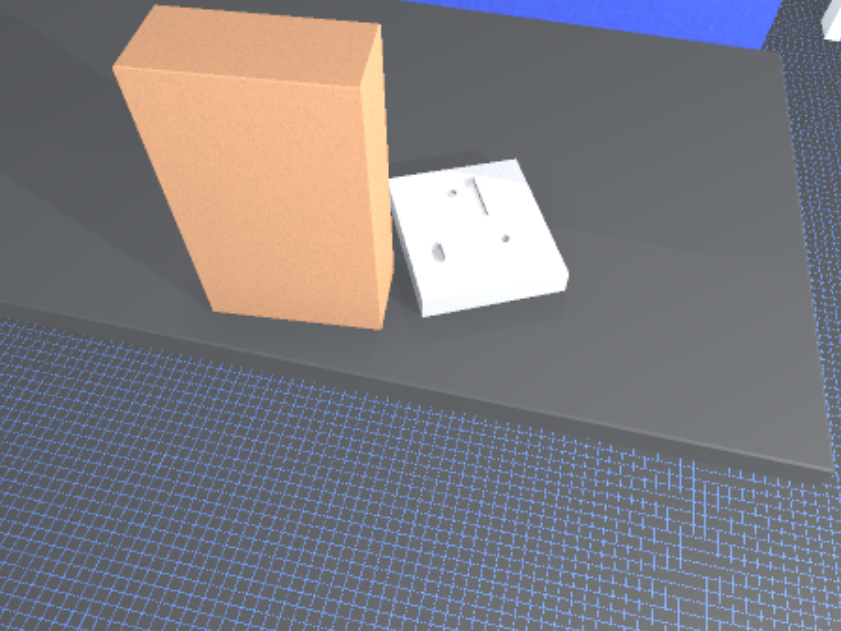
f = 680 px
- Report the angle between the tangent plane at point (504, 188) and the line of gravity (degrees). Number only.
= 90
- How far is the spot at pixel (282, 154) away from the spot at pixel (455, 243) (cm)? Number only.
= 20.9
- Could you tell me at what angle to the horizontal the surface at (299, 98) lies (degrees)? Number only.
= 90
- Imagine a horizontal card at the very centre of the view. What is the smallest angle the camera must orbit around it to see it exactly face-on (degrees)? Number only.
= 36
